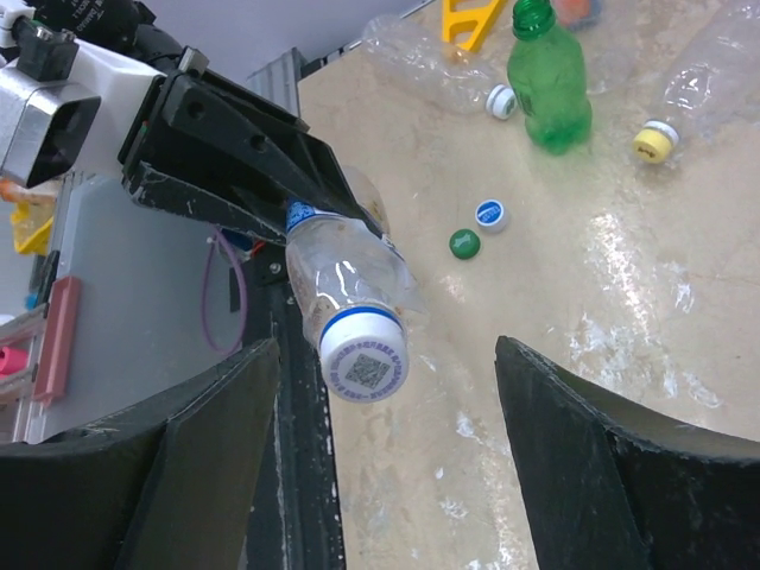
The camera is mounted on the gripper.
### How much more must the gripper move forward for its fingers to be level with the green bottle near column 548, row 65?
0.289 m

### In which lateral direction, left or right, does the yellow cap near column 653, row 147 sit relative to the gripper?
Right

### how much left or right till im lined up with the green bottle near column 548, row 65
Right 0.126 m

